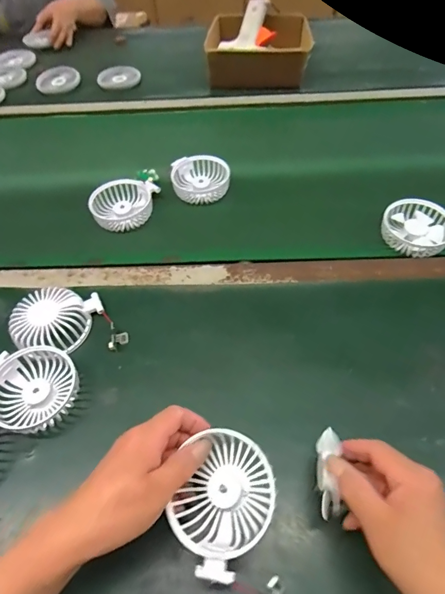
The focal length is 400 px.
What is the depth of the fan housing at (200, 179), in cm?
62.7
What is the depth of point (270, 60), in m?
0.81
